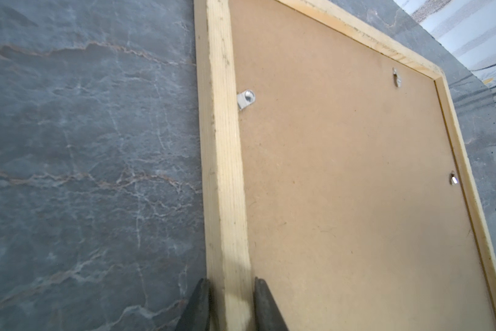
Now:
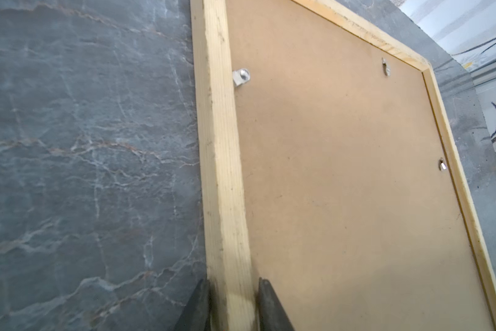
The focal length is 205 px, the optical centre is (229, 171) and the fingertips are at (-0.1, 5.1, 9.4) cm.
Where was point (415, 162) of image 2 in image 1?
[425, 177]
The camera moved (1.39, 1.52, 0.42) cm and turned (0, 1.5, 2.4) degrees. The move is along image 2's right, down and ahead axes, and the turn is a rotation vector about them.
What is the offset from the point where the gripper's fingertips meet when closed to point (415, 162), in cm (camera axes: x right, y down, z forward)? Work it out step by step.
Same point in image 1: (425, 177)
Lens distortion: small
Without the rotation = (425, 177) rotated by (0, -1.5, -2.4) degrees = (415, 169)
Parallax in y = 169 - 162 = 7 px, too small to triangulate
Depth: about 20.9 cm
Right of the camera = (x - centre x) * depth / focal length = (415 - 229) * 20.9 / 205 = 19.0 cm
Down from the camera = (y - centre y) * depth / focal length = (162 - 171) * 20.9 / 205 = -0.9 cm
Offset = (right, down, depth) - fingertips = (19.0, -0.9, 20.9) - (-0.1, 5.1, 9.4) = (19.1, -6.0, 11.5) cm
Between the fingers? no
